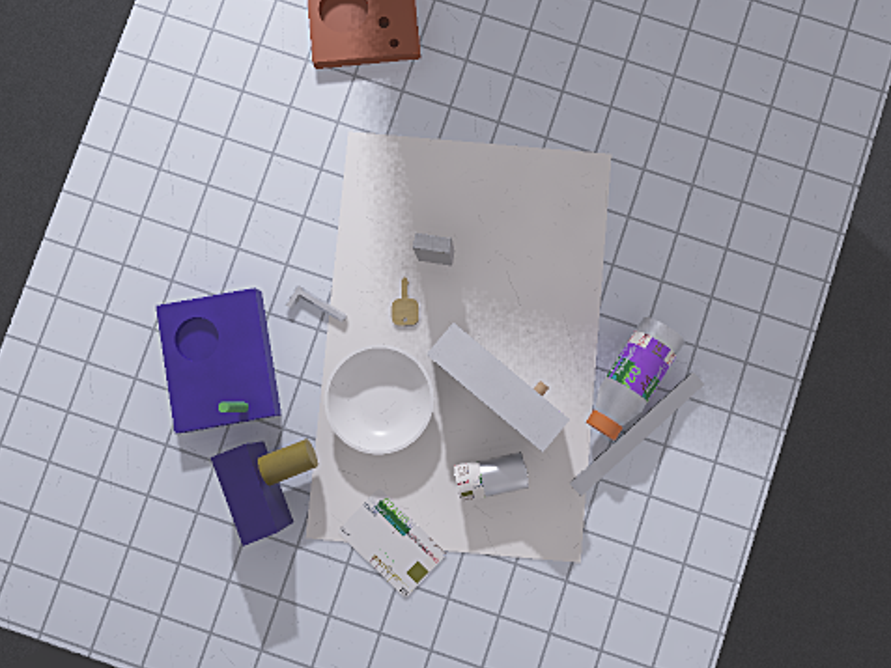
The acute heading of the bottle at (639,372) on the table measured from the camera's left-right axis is 57°.
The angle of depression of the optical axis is 84°.
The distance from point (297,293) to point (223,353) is 85 millimetres.
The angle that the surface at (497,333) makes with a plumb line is 90°.
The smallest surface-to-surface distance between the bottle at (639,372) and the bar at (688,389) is 9 millimetres.
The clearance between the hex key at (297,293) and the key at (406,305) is 41 millimetres.
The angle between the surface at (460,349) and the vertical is 90°.
